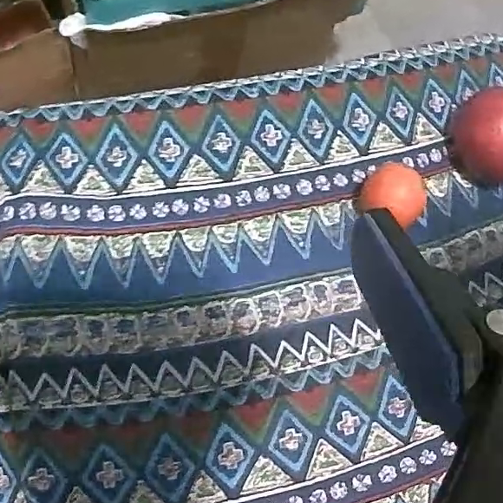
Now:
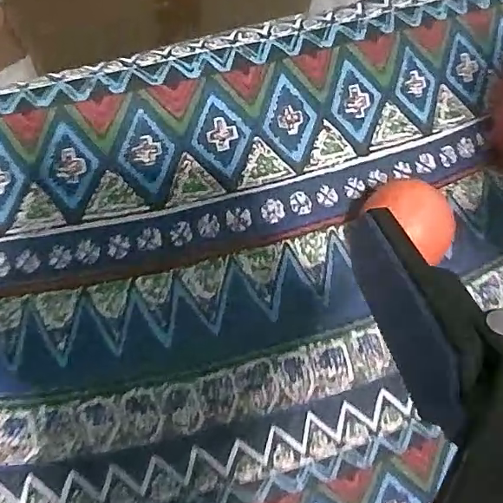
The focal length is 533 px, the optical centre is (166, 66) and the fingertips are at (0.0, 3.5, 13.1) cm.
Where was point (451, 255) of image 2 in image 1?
[425, 223]
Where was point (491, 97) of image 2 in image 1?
[453, 123]
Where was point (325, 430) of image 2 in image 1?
[293, 353]
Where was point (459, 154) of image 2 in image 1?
[431, 159]
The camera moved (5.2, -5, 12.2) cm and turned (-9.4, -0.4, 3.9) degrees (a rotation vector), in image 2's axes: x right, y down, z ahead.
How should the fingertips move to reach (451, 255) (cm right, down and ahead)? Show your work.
Match in image 1: (425, 223)
Lens distortion: noticeable, but triangulation still works here
With the camera's turn undone = (425, 223) rotated by (9.4, 0.4, -3.9) degrees = (428, 115)
Parallax in y = 115 - 255 = -140 px
Pixels from centre = 115 - 66 = 49 px
Depth = (focal length * move down - pixels from centre * move ahead) / parallax = (533 * (-5) - 49 * 12.2) / (-140) = (-2665 - 597.8) / (-140) = -3262.8 / (-140) = 23.3 cm
Right of the camera: about 14.6 cm
Down from the camera: about 9.7 cm
From the fingertips = (right, down, depth) - fingertips = (14.6, 9.7, 23.3) - (0.0, 3.5, 13.1) = (14.6, 6.2, 10.2) cm
Between the fingers? no
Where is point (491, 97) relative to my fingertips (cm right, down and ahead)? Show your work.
Match in image 1: (453, 123)
Lens distortion: noticeable, but triangulation still works here
With the camera's turn undone = (453, 123) rotated by (9.4, 0.4, -3.9) degrees = (458, 16)
Parallax in y = 16 - 97 = -81 px
Pixels from centre = 16 - 66 = -50 px
Depth = (focal length * move down - pixels from centre * move ahead) / parallax = (533 * (-5) - (-50) * 12.2) / (-81) = (-2665 - (-610)) / (-81) = -2055 / (-81) = 25.4 cm
Right of the camera: about 17.9 cm
Down from the camera: about 1.7 cm
From the fingertips = (right, down, depth) - fingertips = (17.9, 1.7, 25.4) - (0.0, 3.5, 13.1) = (17.9, -1.8, 12.3) cm
Between the fingers? no
